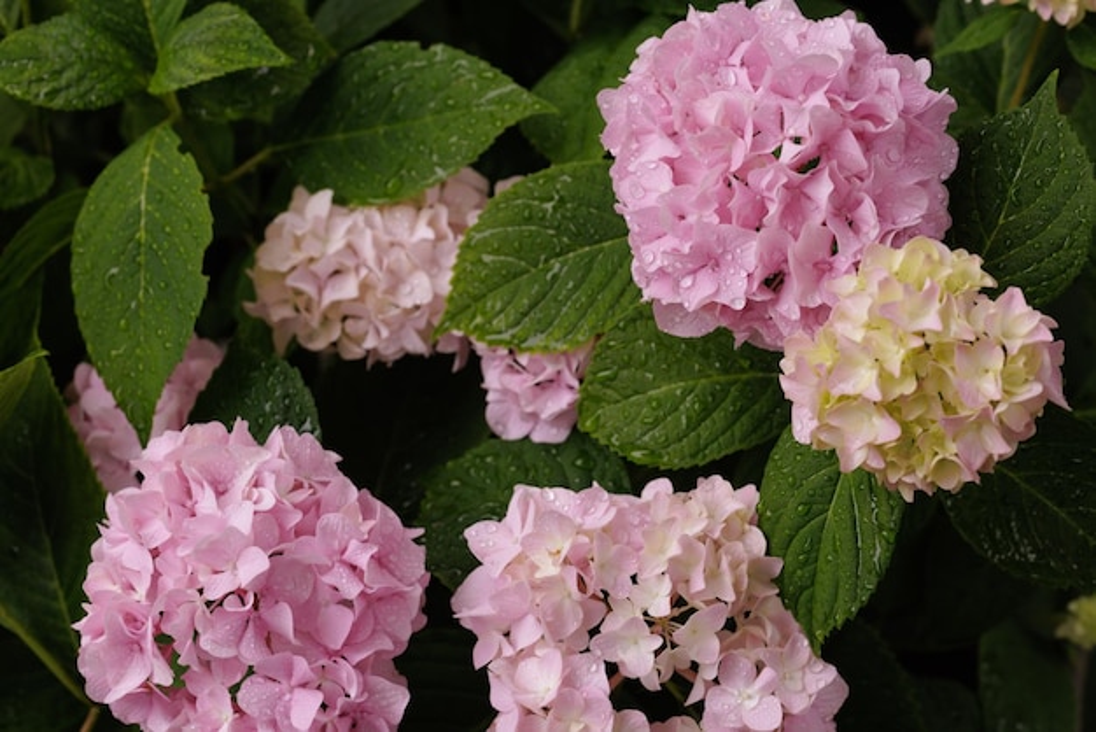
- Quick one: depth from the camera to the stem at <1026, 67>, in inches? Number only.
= 41.0
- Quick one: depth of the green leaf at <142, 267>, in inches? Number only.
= 38.7
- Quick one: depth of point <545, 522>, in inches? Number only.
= 34.2
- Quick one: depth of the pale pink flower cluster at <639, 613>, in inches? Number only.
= 34.0
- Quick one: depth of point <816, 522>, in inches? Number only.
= 34.9
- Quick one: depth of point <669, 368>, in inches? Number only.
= 36.8
